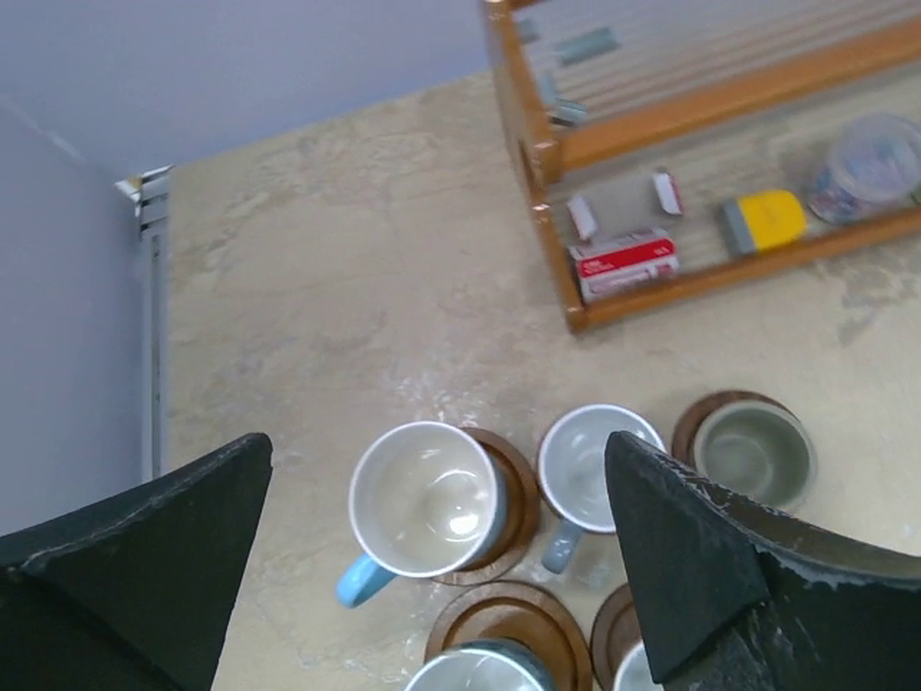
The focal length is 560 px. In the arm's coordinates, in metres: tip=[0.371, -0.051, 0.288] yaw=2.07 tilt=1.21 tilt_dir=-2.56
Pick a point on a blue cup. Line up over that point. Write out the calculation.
Blue cup: at (429, 497)
Going straight down, the gripper lands at: (533, 521)
Offset right in the image ≈ -0.072 m
Offset up in the image ≈ 0.018 m
Image right, in the arm's axes = (cos(yaw), sin(yaw)) = (cos(2.07), sin(2.07)) = (-0.479, 0.878)
Image up, in the arm's axes = (-sin(yaw), cos(yaw)) = (-0.878, -0.479)
Move = offset right × image right + offset up × image up = -0.072 × (-0.479, 0.878) + 0.018 × (-0.878, -0.479) = (0.019, -0.072) m
Goal = tip + move = (0.371, -0.051) + (0.019, -0.072) = (0.390, -0.123) m
Length of the move = √(0.019² + (-0.072)²) = 0.074 m
Lined up already (within 0.02 m)? 0.074 ≥ 0.02, so no
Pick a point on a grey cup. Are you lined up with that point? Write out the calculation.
Grey cup: at (751, 449)
Going straight down, the gripper lands at: (533, 521)
Offset right in the image ≈ 0.147 m
Offset up in the image ≈ 0.042 m
Image right, in the arm's axes = (cos(yaw), sin(yaw)) = (cos(2.07), sin(2.07)) = (-0.479, 0.878)
Image up, in the arm's axes = (-sin(yaw), cos(yaw)) = (-0.878, -0.479)
Move = offset right × image right + offset up × image up = 0.147 × (-0.479, 0.878) + 0.042 × (-0.878, -0.479) = (-0.107, 0.109) m
Goal = tip + move = (0.371, -0.051) + (-0.107, 0.109) = (0.264, 0.058) m
Length of the move = √((-0.107)² + 0.109²) = 0.153 m
Lined up (within 0.02 m)? 0.153 ≥ 0.02, so no
